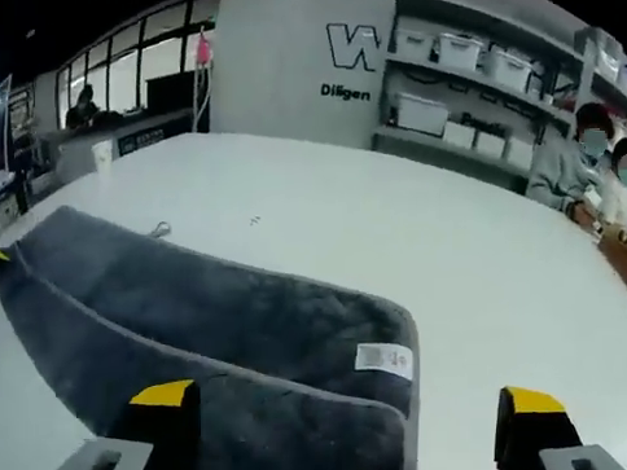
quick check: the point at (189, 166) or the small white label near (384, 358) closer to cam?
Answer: The small white label near (384, 358) sits closer.
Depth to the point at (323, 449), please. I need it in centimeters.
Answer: I'd say 13.1 cm.
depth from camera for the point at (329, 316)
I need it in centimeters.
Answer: Roughly 24.1 cm.
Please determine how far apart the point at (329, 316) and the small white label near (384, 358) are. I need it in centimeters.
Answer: 6.4 cm or so.
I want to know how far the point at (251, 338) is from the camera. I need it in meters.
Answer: It's 0.213 m away.
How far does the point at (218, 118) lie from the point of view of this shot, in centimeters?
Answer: It's 256.8 cm away.
